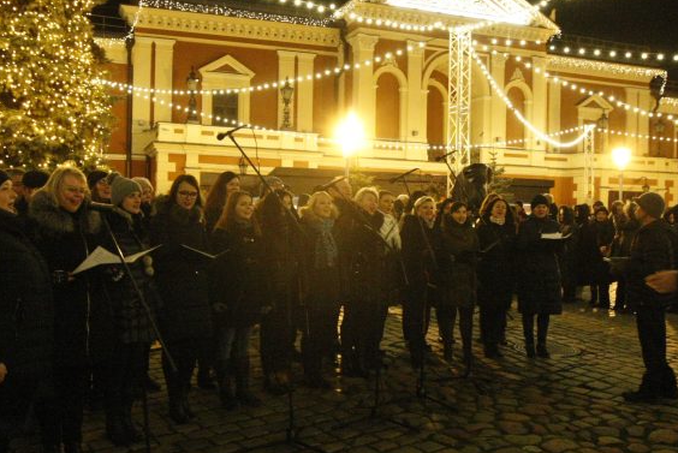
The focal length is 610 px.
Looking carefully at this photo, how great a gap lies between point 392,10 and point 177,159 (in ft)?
36.7

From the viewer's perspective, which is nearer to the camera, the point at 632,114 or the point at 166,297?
the point at 166,297

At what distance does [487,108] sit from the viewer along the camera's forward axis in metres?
28.3

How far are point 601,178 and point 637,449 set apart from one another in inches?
1130

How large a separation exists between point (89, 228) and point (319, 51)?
2405cm

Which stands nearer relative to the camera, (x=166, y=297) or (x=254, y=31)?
(x=166, y=297)

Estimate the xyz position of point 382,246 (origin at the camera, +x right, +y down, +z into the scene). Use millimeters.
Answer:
(425, 202, 5941)

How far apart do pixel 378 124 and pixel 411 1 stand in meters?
5.32

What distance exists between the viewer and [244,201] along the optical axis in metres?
5.21

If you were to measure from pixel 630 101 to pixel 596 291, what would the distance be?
24.5 meters

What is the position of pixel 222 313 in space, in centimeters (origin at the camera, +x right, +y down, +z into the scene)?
(-97, 73, 508)

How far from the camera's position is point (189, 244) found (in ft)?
15.7

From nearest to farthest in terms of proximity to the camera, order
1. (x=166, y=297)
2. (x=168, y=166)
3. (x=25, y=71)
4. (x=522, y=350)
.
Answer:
(x=166, y=297) → (x=522, y=350) → (x=25, y=71) → (x=168, y=166)

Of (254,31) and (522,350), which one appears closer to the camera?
(522,350)

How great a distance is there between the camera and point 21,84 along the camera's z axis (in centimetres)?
986

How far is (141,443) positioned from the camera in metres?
4.35

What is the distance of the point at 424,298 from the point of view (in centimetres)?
617

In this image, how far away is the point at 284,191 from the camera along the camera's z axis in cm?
596

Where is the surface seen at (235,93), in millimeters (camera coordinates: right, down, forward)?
(-4389, -5604, 25814)

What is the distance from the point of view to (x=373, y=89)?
26563 mm

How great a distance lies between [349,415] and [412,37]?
79.4 ft

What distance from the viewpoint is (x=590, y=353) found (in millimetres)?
7413

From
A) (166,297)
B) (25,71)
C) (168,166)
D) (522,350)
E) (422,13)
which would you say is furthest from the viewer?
(422,13)
